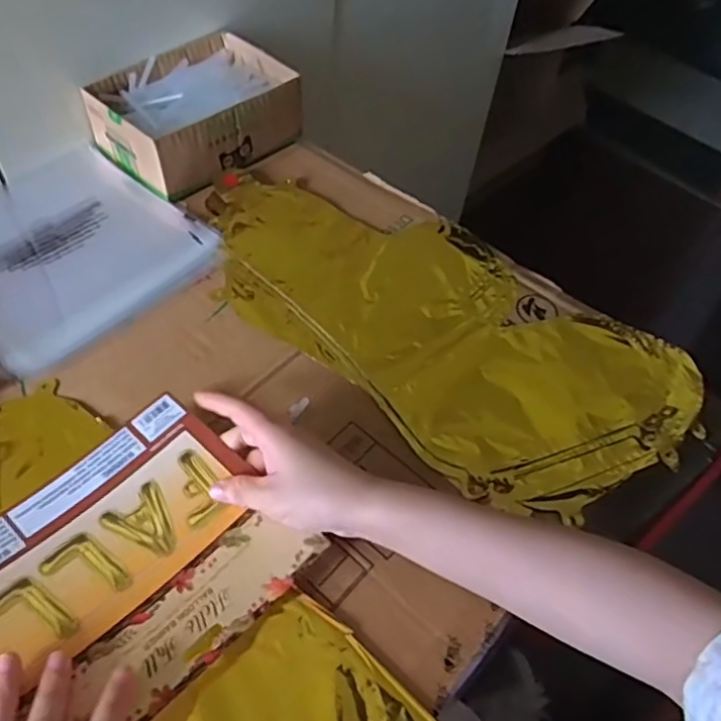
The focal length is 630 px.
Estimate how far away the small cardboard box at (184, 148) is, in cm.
64.7
